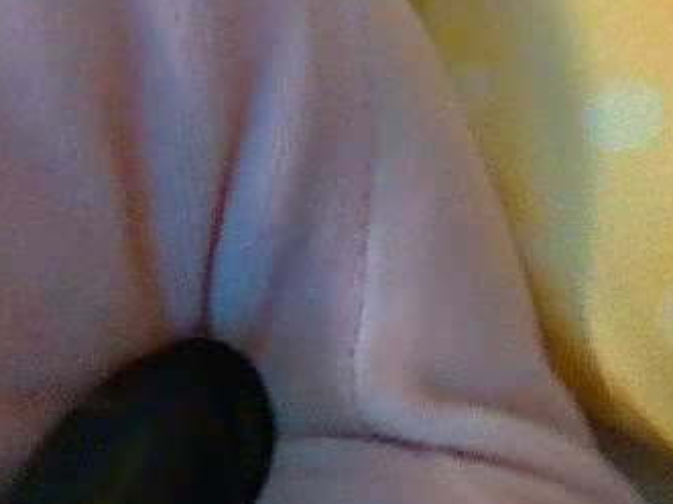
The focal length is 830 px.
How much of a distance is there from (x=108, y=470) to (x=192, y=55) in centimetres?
4.0

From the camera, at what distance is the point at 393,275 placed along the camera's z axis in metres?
0.09

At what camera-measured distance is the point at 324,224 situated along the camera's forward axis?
0.09 metres

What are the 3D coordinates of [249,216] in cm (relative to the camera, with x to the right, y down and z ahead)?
(-0.9, -0.4, 9.0)

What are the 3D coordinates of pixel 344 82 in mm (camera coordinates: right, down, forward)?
(1, -18, 90)

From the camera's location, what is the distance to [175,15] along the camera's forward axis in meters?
0.08

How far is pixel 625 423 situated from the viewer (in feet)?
0.33

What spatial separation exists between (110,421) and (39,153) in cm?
2.6

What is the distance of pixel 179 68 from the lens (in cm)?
8.4

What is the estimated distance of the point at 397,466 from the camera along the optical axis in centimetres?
9.3

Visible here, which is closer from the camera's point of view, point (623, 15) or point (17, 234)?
point (17, 234)

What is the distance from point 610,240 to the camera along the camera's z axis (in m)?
0.10

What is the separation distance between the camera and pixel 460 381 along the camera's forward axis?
9.4 cm

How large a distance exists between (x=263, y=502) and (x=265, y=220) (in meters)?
0.03

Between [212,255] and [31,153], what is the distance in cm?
2.1

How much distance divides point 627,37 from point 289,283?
5.4 cm

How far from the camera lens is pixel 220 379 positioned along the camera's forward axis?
8.9cm

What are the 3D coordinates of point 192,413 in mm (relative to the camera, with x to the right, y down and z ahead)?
(-14, 16, 83)
